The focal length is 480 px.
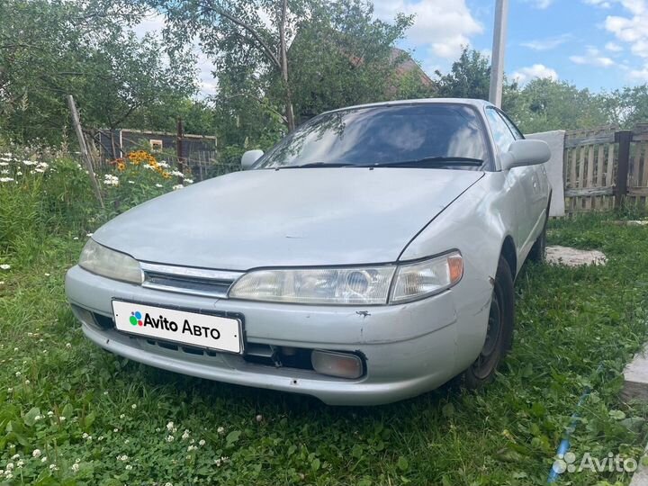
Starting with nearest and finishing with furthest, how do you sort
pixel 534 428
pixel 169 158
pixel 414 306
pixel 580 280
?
pixel 414 306 < pixel 534 428 < pixel 580 280 < pixel 169 158

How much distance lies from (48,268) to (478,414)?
127 inches

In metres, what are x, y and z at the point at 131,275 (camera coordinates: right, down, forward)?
(-0.71, 0.12, 1.79)

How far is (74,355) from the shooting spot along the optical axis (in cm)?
238

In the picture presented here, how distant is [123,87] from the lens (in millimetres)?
10195

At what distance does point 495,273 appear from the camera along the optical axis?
1884 mm

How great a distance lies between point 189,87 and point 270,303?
33.2 ft

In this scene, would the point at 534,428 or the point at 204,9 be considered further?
the point at 204,9

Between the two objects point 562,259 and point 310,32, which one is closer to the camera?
point 562,259

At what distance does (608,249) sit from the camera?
182 inches

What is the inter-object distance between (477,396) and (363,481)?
25.1 inches

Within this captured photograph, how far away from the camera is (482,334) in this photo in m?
1.74

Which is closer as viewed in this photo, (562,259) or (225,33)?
(562,259)

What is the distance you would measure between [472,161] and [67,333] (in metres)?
2.33

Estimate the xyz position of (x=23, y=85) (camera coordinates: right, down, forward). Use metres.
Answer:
(-4.67, -2.44, 7.51)

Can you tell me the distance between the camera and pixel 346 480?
63.1 inches

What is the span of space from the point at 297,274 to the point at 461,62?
1569cm

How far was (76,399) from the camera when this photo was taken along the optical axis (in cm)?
204

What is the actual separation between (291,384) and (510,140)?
2.58 metres

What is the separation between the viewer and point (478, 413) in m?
1.88

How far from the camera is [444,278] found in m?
1.56

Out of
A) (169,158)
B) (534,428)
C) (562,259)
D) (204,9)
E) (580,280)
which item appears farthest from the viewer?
(204,9)

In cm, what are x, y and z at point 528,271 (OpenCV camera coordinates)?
(160, 22, 378)
